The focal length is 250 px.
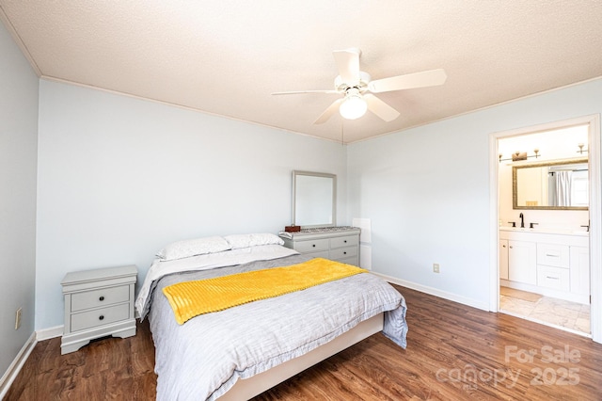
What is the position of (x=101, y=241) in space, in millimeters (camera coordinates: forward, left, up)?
(2467, 1995, -408)

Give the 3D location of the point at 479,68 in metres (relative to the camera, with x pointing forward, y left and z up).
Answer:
(2.08, -1.50, 1.11)

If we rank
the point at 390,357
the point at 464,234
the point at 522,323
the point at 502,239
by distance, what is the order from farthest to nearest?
1. the point at 502,239
2. the point at 464,234
3. the point at 522,323
4. the point at 390,357

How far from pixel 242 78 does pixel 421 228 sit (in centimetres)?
305

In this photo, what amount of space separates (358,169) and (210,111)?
2.65 meters

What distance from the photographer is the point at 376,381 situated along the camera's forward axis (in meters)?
1.78

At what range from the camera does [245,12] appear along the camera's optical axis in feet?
4.91

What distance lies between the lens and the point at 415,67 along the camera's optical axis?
6.73ft

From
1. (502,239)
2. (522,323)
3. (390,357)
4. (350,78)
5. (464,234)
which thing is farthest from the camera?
(502,239)

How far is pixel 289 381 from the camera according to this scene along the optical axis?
178 centimetres

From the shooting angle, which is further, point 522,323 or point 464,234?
point 464,234

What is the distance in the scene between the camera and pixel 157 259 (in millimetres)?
2596

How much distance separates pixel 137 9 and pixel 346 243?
11.5 ft

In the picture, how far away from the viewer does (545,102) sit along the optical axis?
2547 millimetres

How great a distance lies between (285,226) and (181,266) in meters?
1.74

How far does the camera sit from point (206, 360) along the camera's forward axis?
1.18 m

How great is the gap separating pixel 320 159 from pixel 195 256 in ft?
8.48

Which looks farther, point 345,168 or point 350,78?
point 345,168

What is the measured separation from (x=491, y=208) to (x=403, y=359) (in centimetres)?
204

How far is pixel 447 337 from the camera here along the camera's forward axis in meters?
2.35

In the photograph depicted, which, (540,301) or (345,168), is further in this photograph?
(345,168)

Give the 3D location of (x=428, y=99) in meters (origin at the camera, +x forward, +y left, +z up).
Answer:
(2.71, -1.40, 1.11)

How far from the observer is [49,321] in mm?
2270
